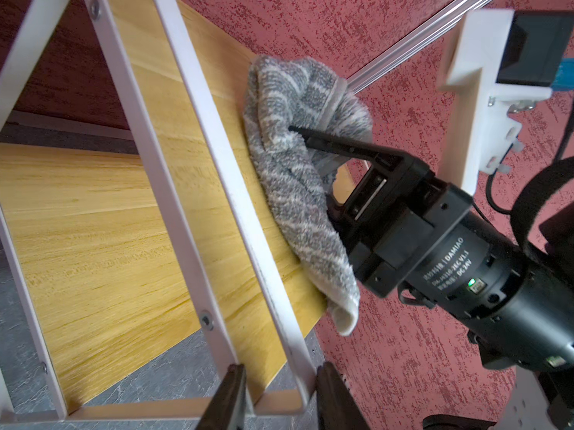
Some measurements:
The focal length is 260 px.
[INFO] sideways alignment to the cloth at [286, 171]: right by 0.3 centimetres
[INFO] fingers to the cloth at [286, 171] forward along the gripper's pointing direction: 8.6 centimetres
